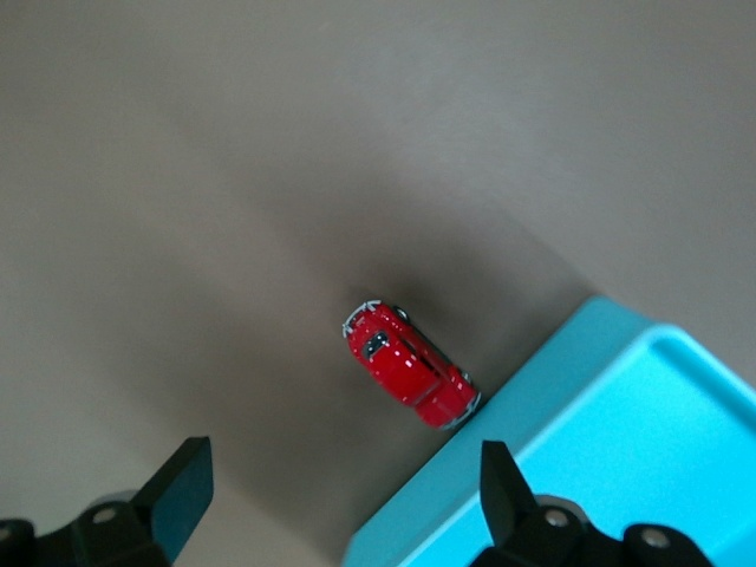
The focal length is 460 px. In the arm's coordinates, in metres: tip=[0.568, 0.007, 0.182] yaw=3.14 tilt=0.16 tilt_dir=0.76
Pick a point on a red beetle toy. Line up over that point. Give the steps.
Red beetle toy: pixel (399, 357)
Where the gripper would land: (390, 318)
Offset right in the image: about 0.008 m
Offset up in the image: about -0.022 m
Image right, in the arm's axes = (cos(yaw), sin(yaw)) = (cos(3.14), sin(3.14)) = (-1.000, 0.002)
Image up, in the arm's axes = (-sin(yaw), cos(yaw)) = (-0.002, -1.000)
Move = offset right * image right + offset up * image up = 0.008 * (-1.000, 0.002) + (-0.022) * (-0.002, -1.000) = (-0.008, 0.022) m
Target = tip + move = (0.568, 0.007) + (-0.008, 0.022) = (0.560, 0.029) m
Length of the move = sqrt((-0.008)^2 + 0.022^2) = 0.023 m
Lined up before moving (within 0.02 m)? 0.023 >= 0.02, so no
